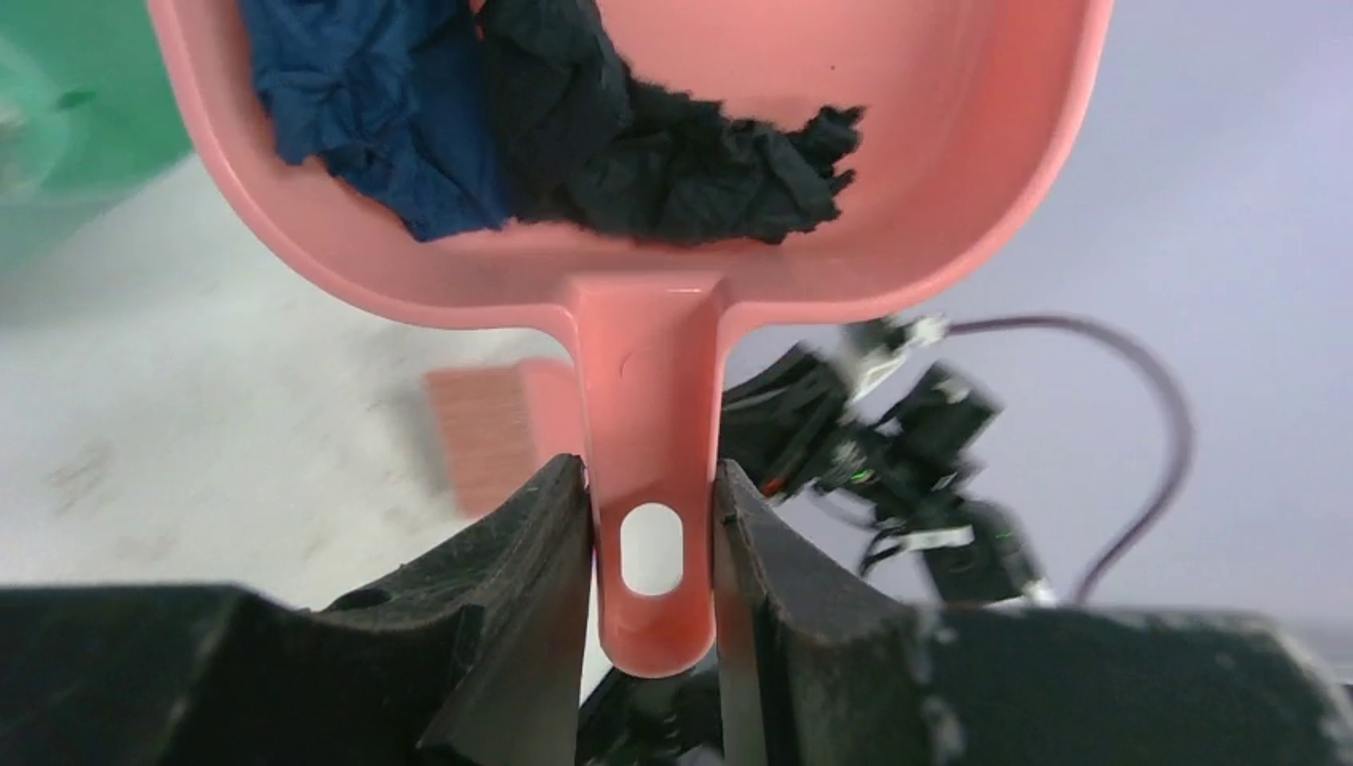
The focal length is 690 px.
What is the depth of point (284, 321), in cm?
45.3
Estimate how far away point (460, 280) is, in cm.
12.2
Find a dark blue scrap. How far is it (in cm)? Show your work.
Position in the image: (369, 67)
Opposite edges: (276, 131), (485, 93)
Span in the image = √((485 − 276)² + (131 − 93)²) = 212 px
True span ≈ 3.5 cm
Depth = focal length × true span / span in the image = 690 × 3.5 / 212 = 11.4 cm
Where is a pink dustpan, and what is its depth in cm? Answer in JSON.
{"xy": [970, 72], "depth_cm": 12.5}
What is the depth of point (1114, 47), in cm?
51.9
